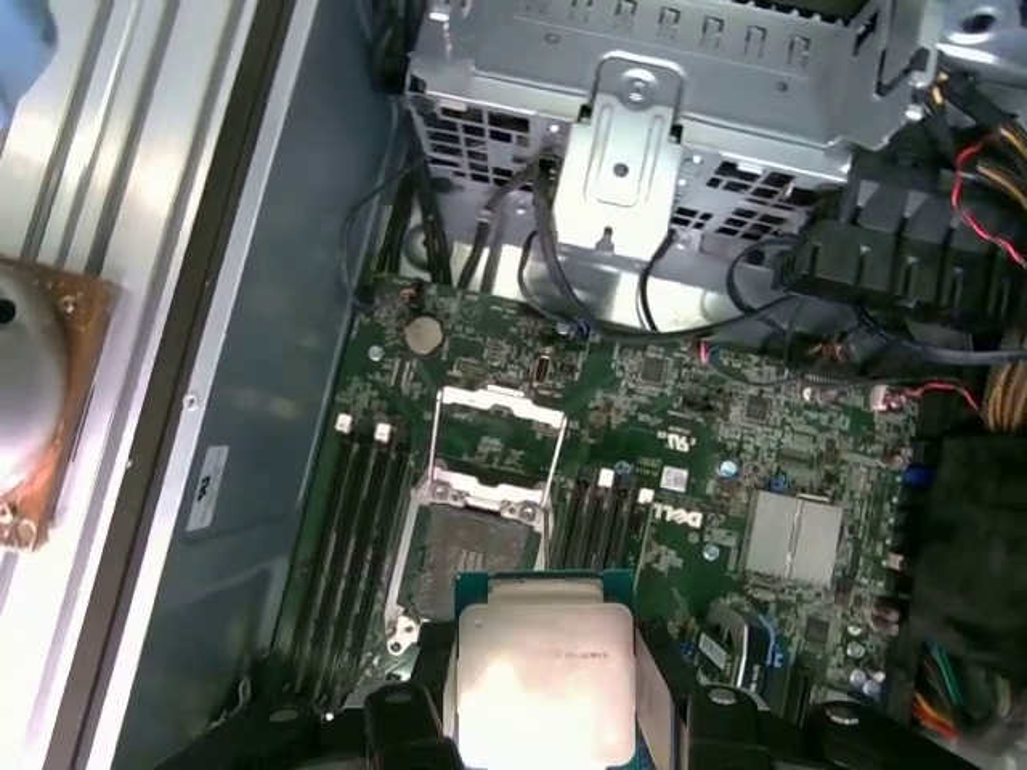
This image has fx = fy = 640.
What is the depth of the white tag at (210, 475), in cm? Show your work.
Physical span ≈ 3.0 cm
Endpoints: (197, 528), (219, 445)
Span in the image = √((219 - 197)² + (528 - 445)²) = 86 px
Depth = focal length · physical span / span in the image = 640 · 3.0 / 86 = 22.3 cm
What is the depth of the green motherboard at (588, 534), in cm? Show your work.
Physical span ≈ 30.1 cm
Endpoints: (314, 481), (881, 592)
Span in the image = √((881 - 314)² + (592 - 481)²) = 578 px
Depth = focal length · physical span / span in the image = 640 · 30.1 / 578 = 33.3 cm
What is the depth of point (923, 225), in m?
0.266
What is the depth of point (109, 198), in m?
0.372
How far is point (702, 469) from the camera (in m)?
0.334
